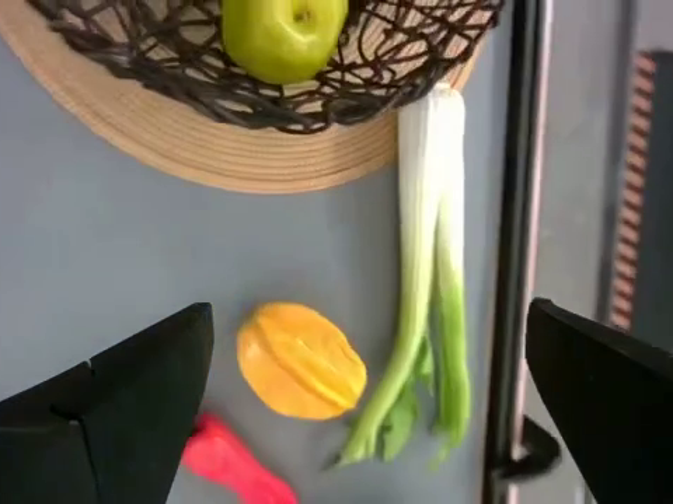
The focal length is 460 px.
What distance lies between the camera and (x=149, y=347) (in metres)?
0.079

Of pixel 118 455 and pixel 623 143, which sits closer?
pixel 118 455

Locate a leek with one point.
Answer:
(429, 266)

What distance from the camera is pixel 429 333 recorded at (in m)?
0.382

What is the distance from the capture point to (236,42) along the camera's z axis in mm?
254

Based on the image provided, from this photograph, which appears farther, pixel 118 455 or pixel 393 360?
pixel 393 360

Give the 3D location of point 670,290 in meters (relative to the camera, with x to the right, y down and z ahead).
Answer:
(1.234, 0.142, 1.669)

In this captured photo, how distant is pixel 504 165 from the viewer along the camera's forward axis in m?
0.399

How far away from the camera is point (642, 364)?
0.072m

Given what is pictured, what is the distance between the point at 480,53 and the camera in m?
0.375

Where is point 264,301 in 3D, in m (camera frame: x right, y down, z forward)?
(-0.055, 0.038, 0.348)

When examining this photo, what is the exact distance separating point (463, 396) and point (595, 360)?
33.7cm

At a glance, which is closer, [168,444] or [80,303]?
[168,444]

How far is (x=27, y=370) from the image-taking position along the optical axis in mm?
301

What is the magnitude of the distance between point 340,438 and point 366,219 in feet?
0.612

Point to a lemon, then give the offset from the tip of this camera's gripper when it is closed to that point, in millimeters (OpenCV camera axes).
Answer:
(299, 363), offset (-35, 58, 202)

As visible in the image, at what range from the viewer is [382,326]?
0.384 metres

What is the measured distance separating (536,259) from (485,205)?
7.3cm

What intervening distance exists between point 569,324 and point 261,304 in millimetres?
279
